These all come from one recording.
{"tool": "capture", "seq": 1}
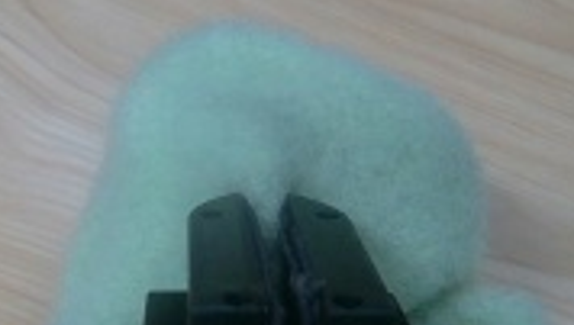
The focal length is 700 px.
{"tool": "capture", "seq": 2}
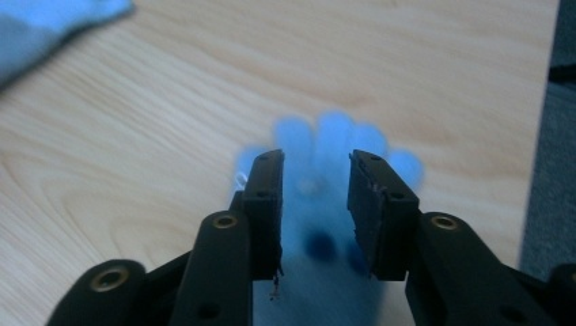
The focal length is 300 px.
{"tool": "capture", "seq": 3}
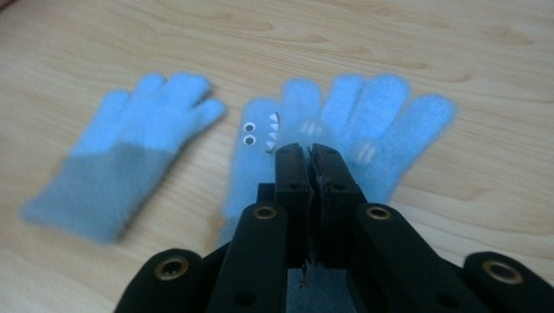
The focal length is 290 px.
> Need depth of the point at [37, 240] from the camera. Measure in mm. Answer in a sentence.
Judging by eye, the point at [37, 240] is 162 mm from the camera.
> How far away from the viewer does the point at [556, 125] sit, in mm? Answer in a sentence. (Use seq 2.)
From where the picture was taken, the point at [556, 125] is about 930 mm away.
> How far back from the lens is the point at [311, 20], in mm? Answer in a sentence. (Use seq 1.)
In camera coordinates, the point at [311, 20] has a depth of 201 mm.
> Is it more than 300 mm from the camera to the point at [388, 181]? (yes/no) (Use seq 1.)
No
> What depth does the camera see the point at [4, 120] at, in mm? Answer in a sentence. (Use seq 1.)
The distance between the lens and the point at [4, 120] is 182 mm.
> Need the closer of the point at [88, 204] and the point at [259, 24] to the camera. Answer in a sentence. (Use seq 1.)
Between the point at [259, 24] and the point at [88, 204], the nearer to the camera turns out to be the point at [88, 204].
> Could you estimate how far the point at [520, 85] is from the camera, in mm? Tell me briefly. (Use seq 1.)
The depth of the point at [520, 85] is 189 mm.
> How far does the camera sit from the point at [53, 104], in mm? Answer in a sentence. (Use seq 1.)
From the lens, the point at [53, 104] is about 185 mm away.
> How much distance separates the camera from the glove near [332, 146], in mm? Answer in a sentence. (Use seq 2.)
The camera sees the glove near [332, 146] at a depth of 149 mm.
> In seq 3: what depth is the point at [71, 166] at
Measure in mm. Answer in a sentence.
The z-distance from the camera to the point at [71, 166] is 170 mm.
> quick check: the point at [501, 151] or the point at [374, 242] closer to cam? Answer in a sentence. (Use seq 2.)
Looking at the point at [501, 151] and the point at [374, 242], the camera sits closer to the point at [374, 242].
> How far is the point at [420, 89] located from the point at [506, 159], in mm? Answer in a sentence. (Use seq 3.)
The actual distance between the point at [420, 89] and the point at [506, 159] is close to 74 mm.
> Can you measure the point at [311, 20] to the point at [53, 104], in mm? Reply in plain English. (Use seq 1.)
Straight-line distance, the point at [311, 20] to the point at [53, 104]: 74 mm.
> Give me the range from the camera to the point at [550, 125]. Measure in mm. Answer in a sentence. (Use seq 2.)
Looking through the camera, the point at [550, 125] is about 929 mm away.
